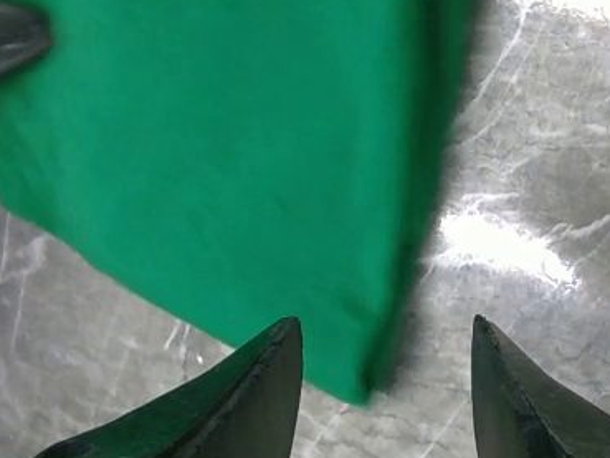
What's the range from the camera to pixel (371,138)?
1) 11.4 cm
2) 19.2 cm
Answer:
2
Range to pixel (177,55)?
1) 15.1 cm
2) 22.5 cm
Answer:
2
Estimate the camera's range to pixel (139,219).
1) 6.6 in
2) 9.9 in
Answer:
2
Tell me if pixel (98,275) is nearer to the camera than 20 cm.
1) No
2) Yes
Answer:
1
